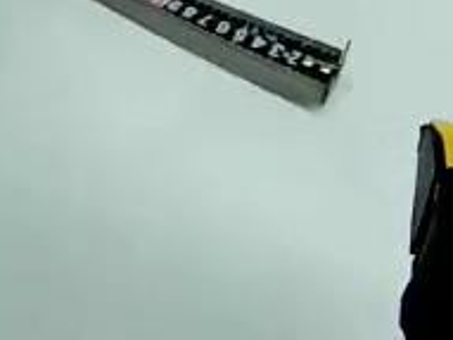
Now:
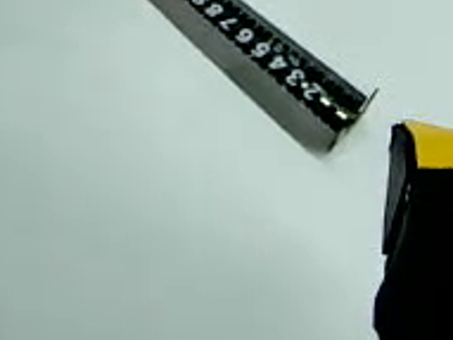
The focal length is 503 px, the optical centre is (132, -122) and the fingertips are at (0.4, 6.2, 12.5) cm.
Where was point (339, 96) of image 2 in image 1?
[319, 55]
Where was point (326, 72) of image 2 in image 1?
[301, 39]
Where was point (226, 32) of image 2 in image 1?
[205, 27]
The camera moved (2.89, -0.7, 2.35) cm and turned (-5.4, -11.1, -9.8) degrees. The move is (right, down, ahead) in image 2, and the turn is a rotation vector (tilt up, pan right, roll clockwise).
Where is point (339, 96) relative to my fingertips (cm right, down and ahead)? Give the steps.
Match in image 1: (319, 55)
Lens distortion: too large to triangulate
Depth by eye ≈ 17.6 cm
Right of the camera ≈ 8.3 cm
Down from the camera ≈ 8.7 cm
Offset = (right, down, depth) − fingertips = (8.3, 8.7, 17.6) − (0.4, 6.2, 12.5) = (7.9, 2.5, 5.1) cm
Is that point where the fingertips would close? no
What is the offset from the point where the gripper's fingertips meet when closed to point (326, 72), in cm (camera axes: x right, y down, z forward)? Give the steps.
Match in image 1: (301, 39)
Lens distortion: too large to triangulate
Depth by eye ≈ 18.7 cm
Right of the camera ≈ 8.0 cm
Down from the camera ≈ 8.0 cm
Offset = (right, down, depth) − fingertips = (8.0, 8.0, 18.7) − (0.4, 6.2, 12.5) = (7.6, 1.8, 6.2) cm
Is that point where the fingertips would close? no
